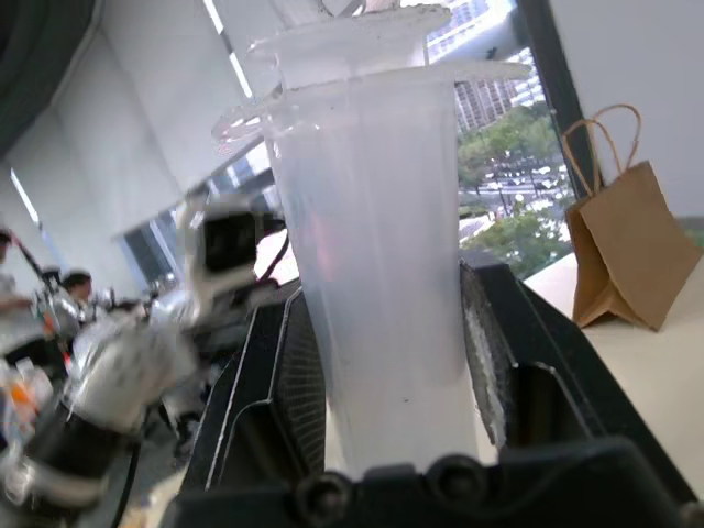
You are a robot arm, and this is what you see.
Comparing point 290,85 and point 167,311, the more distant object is point 167,311.
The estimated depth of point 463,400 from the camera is 97 mm.
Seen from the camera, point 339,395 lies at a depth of 93 mm.
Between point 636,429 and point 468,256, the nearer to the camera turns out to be point 636,429.
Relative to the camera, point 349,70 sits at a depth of 71 mm.
